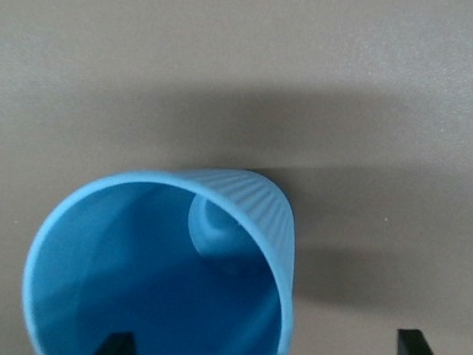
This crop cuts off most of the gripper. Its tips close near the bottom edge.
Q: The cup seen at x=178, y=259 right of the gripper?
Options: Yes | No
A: No
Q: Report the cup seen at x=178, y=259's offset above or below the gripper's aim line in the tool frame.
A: Up 0.7 centimeters
